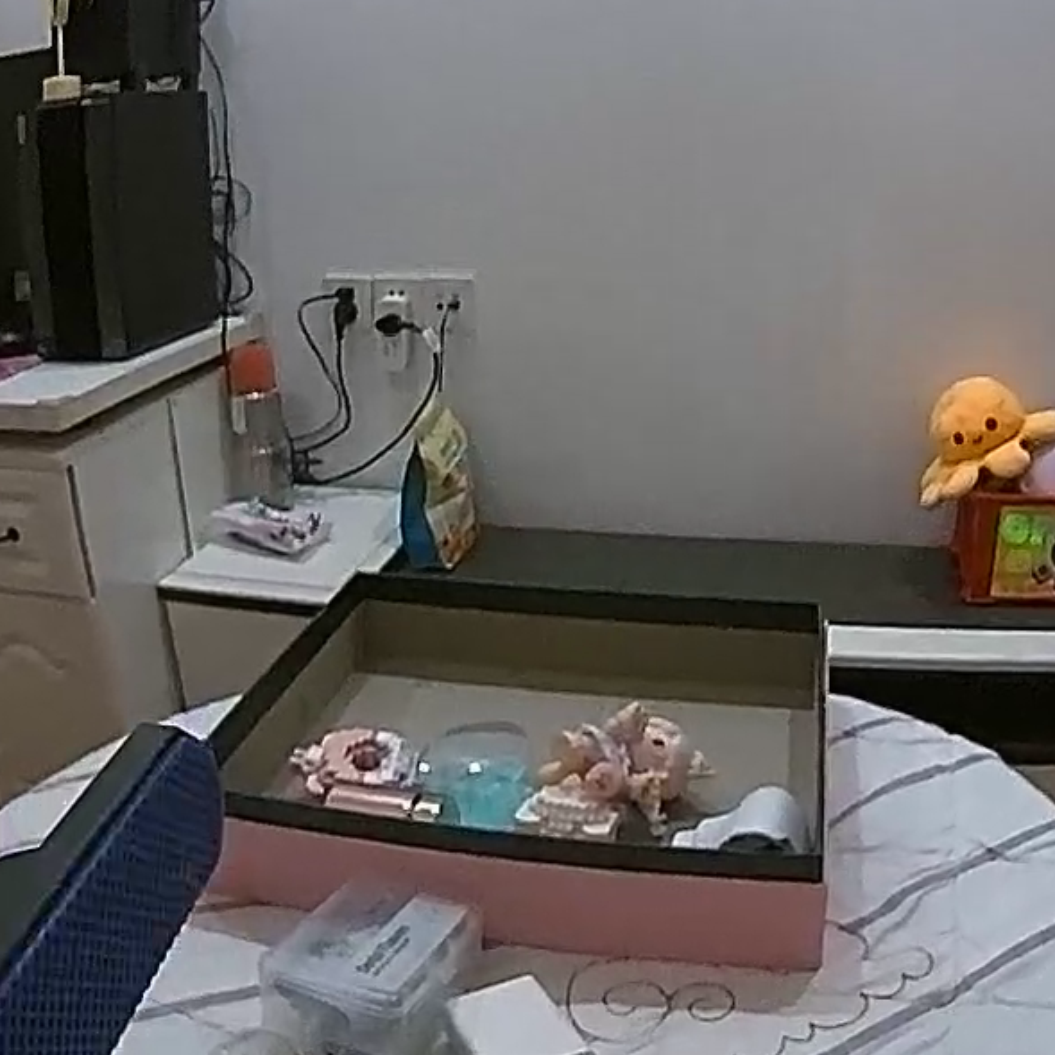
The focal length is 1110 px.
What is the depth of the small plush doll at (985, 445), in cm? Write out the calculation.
Actual size: about 15.8 cm
Opposite edges: (960, 497), (1013, 391)
Size in pixels = sqrt((1013 - 960)^2 + (497 - 391)^2) = 119 px
Depth = focal length * actual size / size in pixels = 1110 * 15.8 / 119 = 147.4 cm
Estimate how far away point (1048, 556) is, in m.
1.396
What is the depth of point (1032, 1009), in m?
0.367
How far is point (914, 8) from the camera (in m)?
1.440
